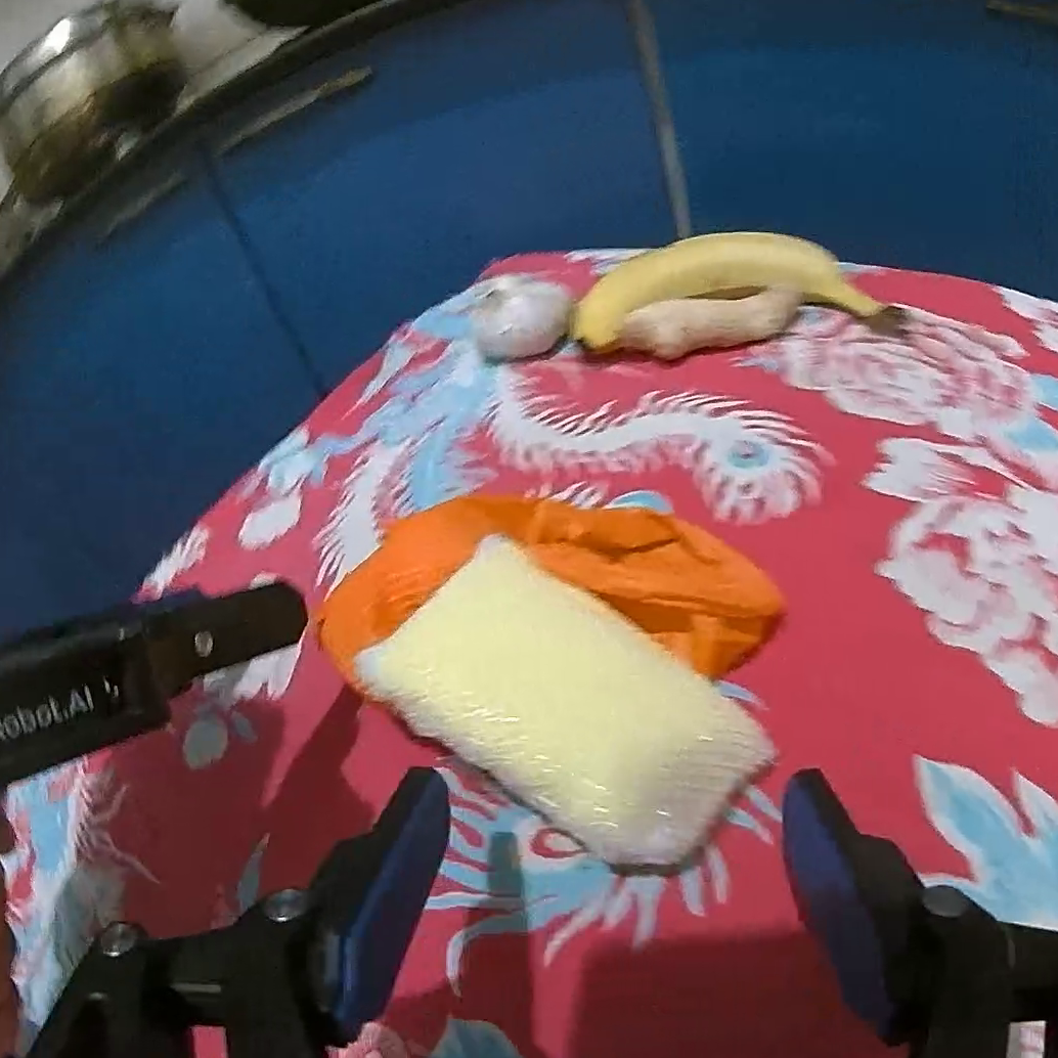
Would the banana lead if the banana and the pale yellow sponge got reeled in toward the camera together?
No

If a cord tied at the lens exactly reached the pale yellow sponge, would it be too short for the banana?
Yes

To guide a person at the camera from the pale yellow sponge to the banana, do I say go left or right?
Right

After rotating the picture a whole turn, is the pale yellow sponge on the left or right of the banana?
Left

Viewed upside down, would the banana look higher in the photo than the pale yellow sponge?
No

